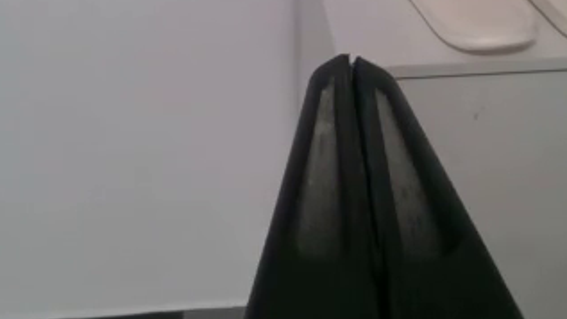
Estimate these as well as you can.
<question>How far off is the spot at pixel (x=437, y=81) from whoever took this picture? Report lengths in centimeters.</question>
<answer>30.4 centimeters.</answer>
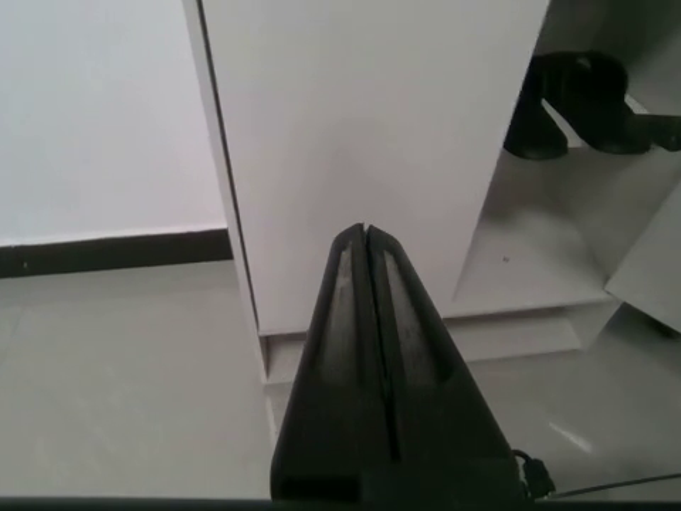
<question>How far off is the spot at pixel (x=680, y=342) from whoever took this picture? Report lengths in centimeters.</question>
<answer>63.2 centimeters.</answer>
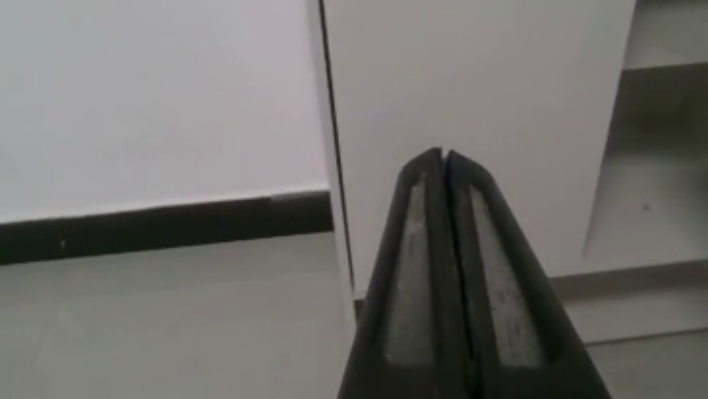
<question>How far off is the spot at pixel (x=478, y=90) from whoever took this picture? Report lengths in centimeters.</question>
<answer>43.8 centimeters.</answer>
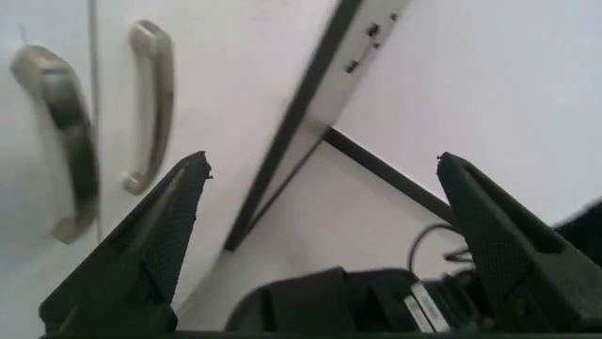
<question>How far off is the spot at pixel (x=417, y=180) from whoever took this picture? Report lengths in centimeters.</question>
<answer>112.3 centimeters.</answer>
